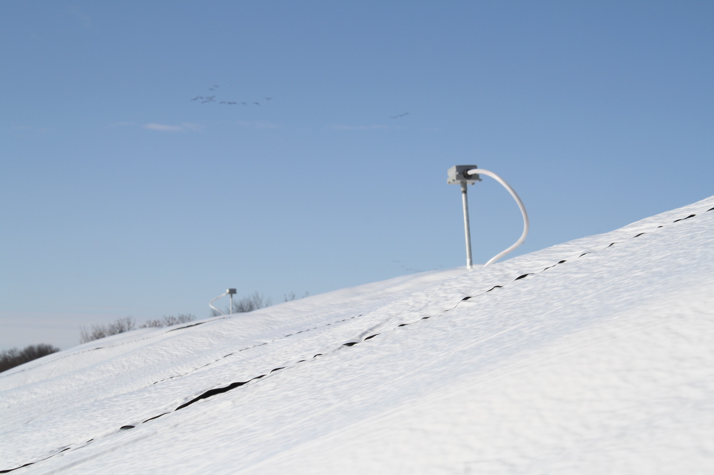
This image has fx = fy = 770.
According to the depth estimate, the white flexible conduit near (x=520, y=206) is 4.9 m from the camera.
